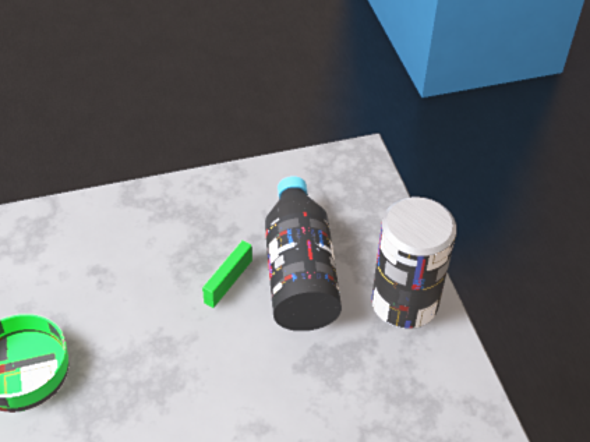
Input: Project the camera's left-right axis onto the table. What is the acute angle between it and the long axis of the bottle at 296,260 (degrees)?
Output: 85 deg.
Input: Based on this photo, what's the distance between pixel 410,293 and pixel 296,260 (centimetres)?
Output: 10.9 centimeters.
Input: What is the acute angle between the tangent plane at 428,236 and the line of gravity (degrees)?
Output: 90 deg.
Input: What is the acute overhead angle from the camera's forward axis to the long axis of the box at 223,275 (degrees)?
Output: 30 deg.
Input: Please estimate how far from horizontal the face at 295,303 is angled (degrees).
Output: 89 deg.
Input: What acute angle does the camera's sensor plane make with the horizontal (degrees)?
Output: 40 deg.
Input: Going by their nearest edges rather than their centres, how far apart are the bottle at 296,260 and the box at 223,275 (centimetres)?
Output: 1.4 centimeters.
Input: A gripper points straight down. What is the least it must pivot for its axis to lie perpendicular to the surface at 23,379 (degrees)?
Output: 0 deg.
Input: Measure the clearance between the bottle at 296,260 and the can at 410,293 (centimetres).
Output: 3.4 centimeters.
